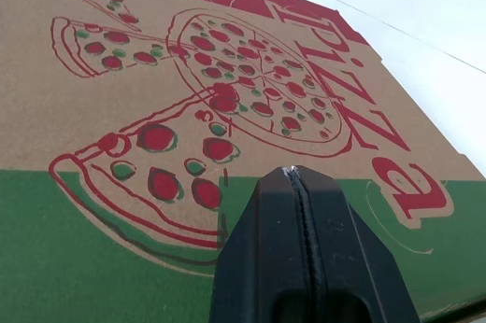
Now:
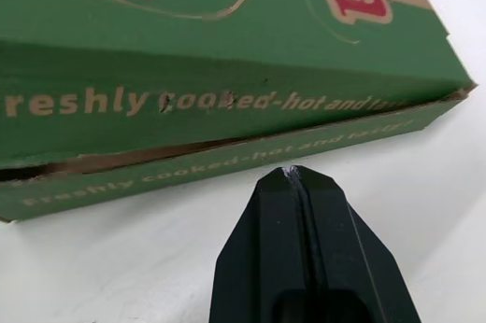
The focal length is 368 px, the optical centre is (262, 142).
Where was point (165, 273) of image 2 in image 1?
out of view
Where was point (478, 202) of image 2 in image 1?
out of view
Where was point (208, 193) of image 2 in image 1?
out of view
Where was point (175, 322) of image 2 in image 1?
out of view
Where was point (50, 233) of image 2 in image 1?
out of view
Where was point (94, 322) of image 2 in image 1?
out of view
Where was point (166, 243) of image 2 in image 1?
out of view
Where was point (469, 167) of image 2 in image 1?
out of view
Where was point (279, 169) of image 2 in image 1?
on the gripper
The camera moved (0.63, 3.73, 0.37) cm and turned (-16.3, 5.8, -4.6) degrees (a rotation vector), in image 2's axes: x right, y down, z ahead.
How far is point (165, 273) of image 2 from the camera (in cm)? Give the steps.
Match in image 1: out of view, so can't triangulate
Depth by eye ~ 15.7 cm
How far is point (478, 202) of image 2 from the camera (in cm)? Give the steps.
Match in image 1: out of view, so can't triangulate
Depth by eye ~ 18.9 cm
